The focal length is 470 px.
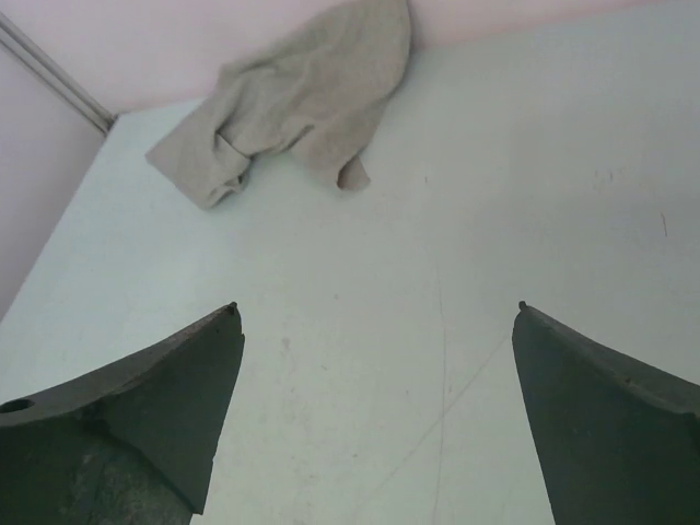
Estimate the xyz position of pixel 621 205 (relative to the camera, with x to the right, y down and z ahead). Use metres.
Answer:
(0.251, -0.053, 0.417)

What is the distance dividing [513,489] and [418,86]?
485 millimetres

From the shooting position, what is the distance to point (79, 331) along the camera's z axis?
63.4 centimetres

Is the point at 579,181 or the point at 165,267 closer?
the point at 579,181

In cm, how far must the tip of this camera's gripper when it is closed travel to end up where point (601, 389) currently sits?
7.4

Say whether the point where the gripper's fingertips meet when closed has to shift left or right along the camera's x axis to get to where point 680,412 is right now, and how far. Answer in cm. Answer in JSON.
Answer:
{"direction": "right", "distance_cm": 4.2}

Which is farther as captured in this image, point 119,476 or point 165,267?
point 165,267

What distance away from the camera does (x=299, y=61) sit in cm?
69.6

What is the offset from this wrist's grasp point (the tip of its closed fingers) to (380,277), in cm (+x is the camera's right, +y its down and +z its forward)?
(2.3, -0.2, 33.6)

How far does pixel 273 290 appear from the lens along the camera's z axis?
53.5cm

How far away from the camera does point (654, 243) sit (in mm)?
388

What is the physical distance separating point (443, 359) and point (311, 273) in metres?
0.18

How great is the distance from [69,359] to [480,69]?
0.64 m

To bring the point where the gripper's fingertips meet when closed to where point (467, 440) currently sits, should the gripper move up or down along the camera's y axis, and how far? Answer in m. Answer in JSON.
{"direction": "down", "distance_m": 0.126}

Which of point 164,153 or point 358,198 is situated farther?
point 164,153

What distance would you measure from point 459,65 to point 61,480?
63.6cm

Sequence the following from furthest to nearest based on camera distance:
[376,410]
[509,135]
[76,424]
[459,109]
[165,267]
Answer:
[165,267] → [459,109] → [509,135] → [376,410] → [76,424]

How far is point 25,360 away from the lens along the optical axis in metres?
0.65

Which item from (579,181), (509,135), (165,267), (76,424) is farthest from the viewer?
(165,267)

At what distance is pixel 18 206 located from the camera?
819 mm

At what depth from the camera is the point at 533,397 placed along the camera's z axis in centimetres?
12.7

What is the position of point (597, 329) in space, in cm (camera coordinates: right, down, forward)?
(20.3, 5.5, 37.2)

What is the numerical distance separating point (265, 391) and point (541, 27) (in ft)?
1.80

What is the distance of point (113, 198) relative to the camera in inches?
30.28

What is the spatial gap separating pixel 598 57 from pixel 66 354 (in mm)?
741

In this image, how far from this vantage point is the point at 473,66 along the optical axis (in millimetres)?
594

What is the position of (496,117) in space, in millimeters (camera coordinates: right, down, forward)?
(169, -167, 533)
